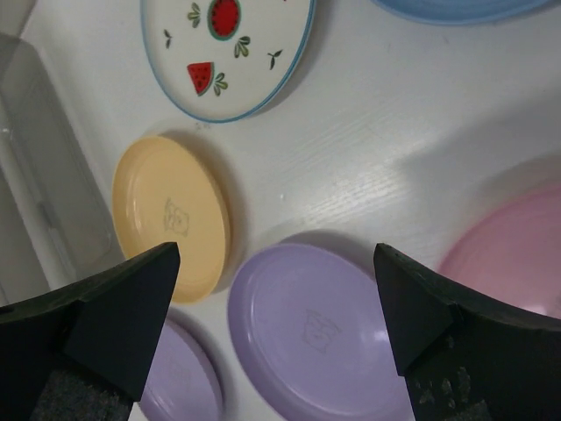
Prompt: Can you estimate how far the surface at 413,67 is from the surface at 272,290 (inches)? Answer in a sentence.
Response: A straight line from the surface at 272,290 to the surface at 413,67 would be 9.5 inches long.

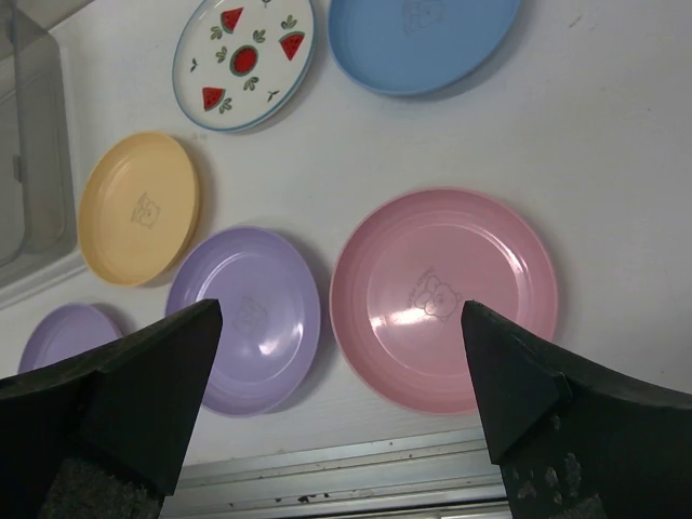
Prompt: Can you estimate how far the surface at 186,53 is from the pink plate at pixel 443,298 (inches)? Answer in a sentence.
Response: A straight line from the pink plate at pixel 443,298 to the surface at 186,53 would be 18.4 inches long.

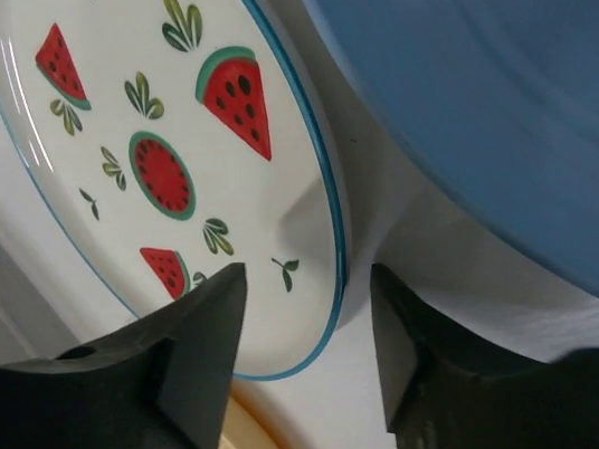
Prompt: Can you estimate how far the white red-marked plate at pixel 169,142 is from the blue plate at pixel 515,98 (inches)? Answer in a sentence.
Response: A straight line from the blue plate at pixel 515,98 to the white red-marked plate at pixel 169,142 would be 5.3 inches long.

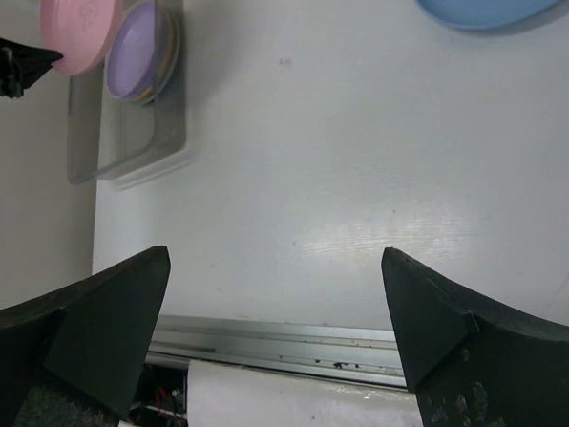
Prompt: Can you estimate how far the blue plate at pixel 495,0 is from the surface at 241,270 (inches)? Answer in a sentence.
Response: A straight line from the surface at 241,270 to the blue plate at pixel 495,0 would be 18.2 inches long.

